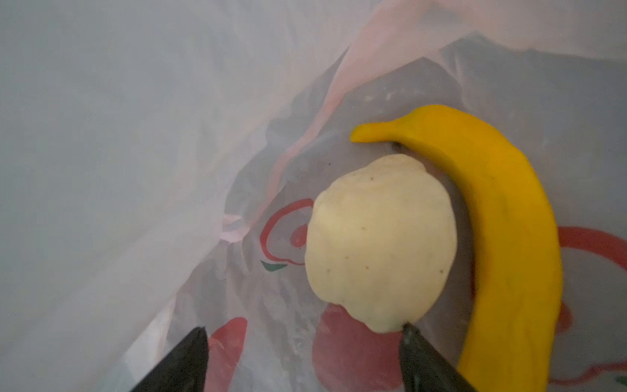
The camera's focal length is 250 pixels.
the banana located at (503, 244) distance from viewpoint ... 11.3 cm
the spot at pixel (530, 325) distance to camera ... 10.2 cm
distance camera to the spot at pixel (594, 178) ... 12.5 cm
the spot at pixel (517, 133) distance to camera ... 14.3 cm
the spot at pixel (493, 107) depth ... 15.2 cm
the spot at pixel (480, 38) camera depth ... 16.8 cm
